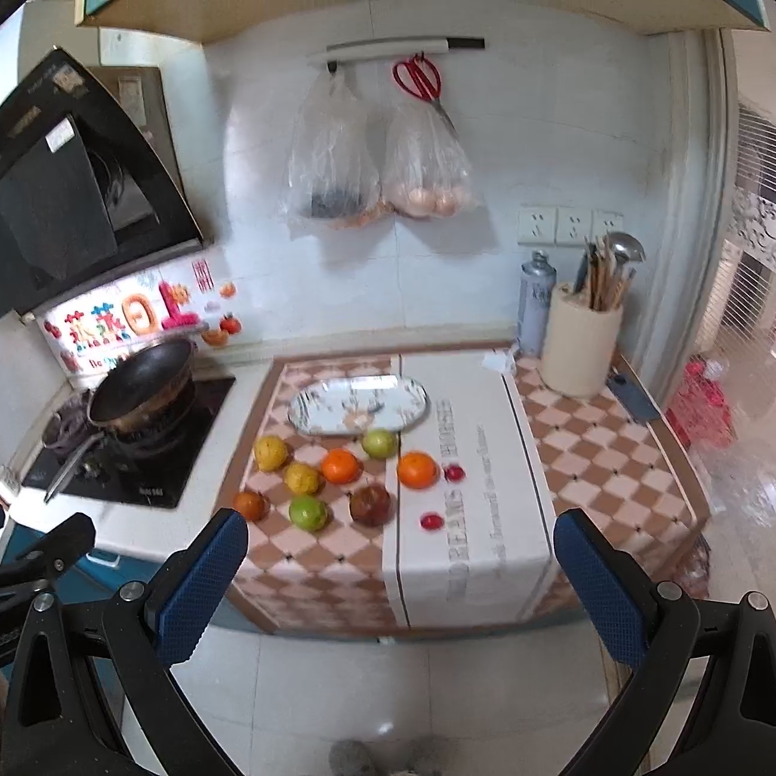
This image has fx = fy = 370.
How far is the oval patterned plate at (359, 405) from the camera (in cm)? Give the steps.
True size: about 28.3 cm
Edges: (288, 411), (429, 400)
Size in pixels = sqrt((429 - 288)^2 + (411 - 400)^2) = 141 px
Depth = focal length * true size / size in pixels = 370 * 28.3 / 141 = 74.3 cm
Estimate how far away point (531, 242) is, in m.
0.714
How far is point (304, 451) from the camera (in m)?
0.673
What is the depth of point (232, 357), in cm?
91.1
